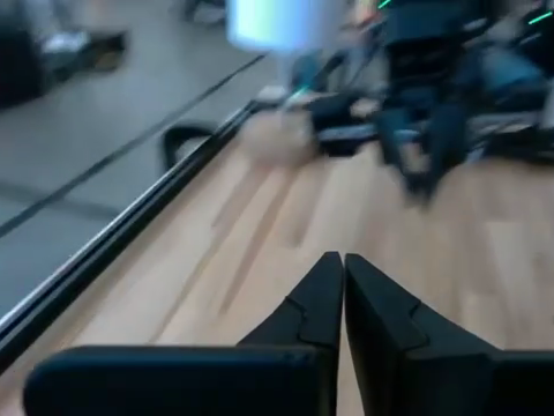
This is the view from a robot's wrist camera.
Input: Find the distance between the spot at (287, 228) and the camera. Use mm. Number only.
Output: 460
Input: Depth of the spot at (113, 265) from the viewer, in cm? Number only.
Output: 40.8
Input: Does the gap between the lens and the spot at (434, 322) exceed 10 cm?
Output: no
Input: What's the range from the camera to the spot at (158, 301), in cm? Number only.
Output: 36.7
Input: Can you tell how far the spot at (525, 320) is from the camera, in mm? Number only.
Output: 340
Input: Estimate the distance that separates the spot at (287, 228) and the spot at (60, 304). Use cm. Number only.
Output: 24.2
